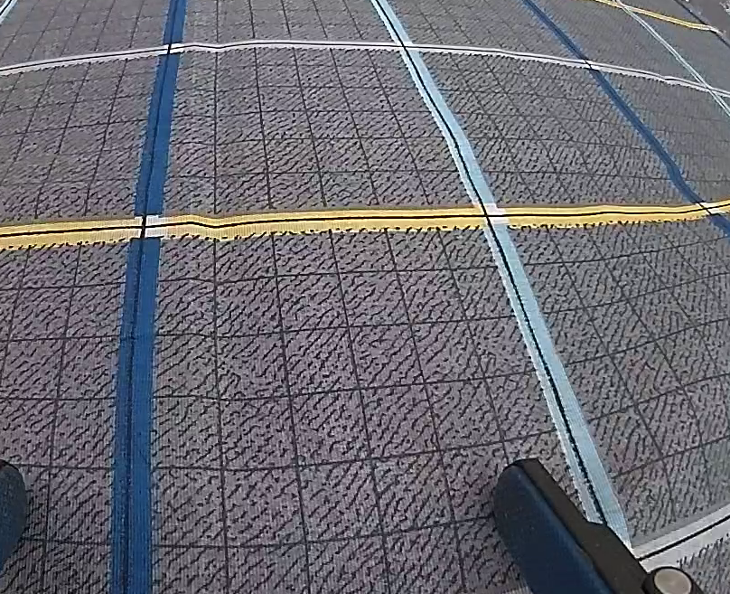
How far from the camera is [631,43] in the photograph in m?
0.298

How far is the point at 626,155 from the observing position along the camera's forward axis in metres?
0.211

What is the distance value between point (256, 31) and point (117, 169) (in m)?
0.109

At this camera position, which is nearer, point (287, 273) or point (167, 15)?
point (287, 273)

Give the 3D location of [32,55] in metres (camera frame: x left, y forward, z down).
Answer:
(0.147, 0.204, -0.113)

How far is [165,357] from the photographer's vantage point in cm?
12.5

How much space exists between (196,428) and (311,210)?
0.074 meters

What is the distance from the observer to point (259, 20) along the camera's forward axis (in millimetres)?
236

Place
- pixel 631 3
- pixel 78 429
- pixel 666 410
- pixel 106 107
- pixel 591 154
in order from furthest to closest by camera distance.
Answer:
pixel 631 3 → pixel 591 154 → pixel 106 107 → pixel 666 410 → pixel 78 429

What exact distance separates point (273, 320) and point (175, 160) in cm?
7.0

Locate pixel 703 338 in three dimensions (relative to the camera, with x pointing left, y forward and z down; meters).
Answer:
(-0.110, 0.155, 0.012)

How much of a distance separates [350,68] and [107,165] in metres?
0.107

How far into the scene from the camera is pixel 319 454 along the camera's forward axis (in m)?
0.118

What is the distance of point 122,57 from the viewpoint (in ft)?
0.672

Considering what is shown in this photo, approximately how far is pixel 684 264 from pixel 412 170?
0.103 m

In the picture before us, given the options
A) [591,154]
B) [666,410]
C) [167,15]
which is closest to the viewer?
[666,410]

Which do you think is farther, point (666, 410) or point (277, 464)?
point (666, 410)

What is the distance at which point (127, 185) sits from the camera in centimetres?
15.8

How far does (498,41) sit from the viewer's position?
256 mm

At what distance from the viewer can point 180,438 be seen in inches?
4.48

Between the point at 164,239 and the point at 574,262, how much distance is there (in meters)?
0.123

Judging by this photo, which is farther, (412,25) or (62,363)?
(412,25)

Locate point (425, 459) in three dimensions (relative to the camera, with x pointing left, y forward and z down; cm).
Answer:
(-1.4, 12.1, 3.6)
